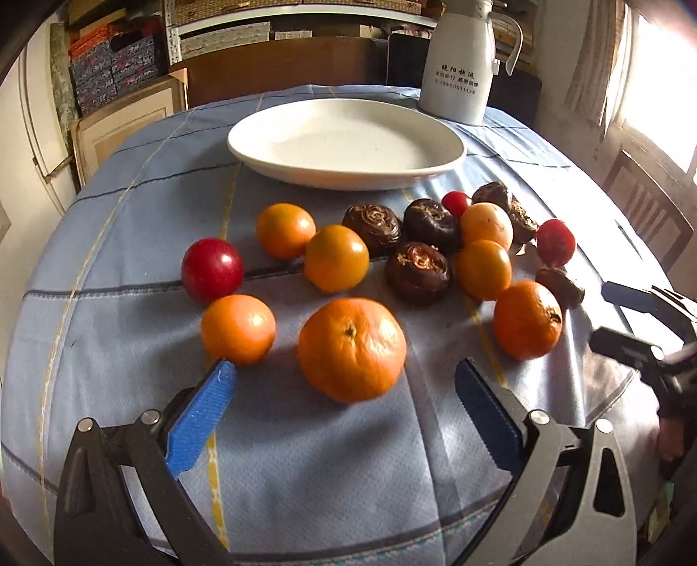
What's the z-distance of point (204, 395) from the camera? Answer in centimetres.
The distance between the lens and point (204, 395) is 8.0 cm.
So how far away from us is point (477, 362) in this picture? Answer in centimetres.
The distance from the camera to point (477, 362) is 13.4 cm.
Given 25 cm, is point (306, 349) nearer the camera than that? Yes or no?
yes
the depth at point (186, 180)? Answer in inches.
The distance from the camera to point (186, 180) is 9.4 in.
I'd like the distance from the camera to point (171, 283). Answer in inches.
The z-distance from the camera to point (171, 283) is 6.2 in.
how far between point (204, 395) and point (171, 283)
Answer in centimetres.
The Euclidean distance from point (204, 395) to point (171, 283) measures 11.3 cm.
